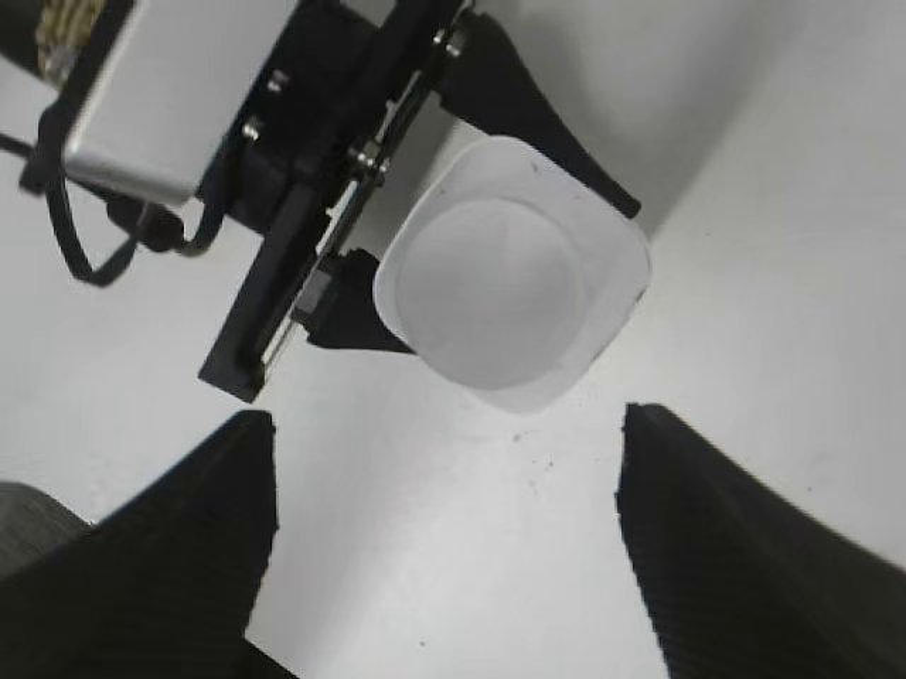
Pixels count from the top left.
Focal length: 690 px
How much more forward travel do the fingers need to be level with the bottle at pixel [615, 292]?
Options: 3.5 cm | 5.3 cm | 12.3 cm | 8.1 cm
5.3 cm
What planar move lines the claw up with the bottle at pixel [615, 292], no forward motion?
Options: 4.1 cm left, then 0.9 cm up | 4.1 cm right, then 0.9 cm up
4.1 cm right, then 0.9 cm up
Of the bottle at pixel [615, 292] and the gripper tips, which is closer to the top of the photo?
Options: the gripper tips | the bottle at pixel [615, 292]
the bottle at pixel [615, 292]
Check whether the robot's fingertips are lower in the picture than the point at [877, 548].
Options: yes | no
no
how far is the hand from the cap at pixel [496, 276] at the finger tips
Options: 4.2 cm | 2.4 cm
4.2 cm
